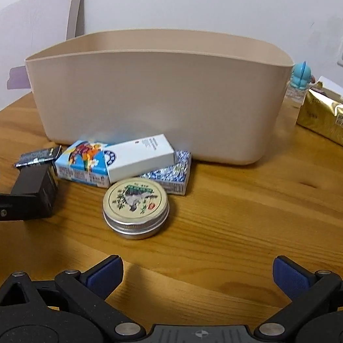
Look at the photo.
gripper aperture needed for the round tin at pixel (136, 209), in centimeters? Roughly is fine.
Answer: roughly 5 cm
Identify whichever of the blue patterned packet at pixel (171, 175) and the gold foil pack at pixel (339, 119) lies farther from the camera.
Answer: the gold foil pack
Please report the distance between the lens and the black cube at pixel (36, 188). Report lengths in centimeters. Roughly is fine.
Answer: roughly 17 cm
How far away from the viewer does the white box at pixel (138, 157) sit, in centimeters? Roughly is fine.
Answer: roughly 20 cm
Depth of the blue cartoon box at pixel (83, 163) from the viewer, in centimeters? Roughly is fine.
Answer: roughly 21 cm
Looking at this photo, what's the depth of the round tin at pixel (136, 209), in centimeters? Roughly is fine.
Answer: roughly 18 cm
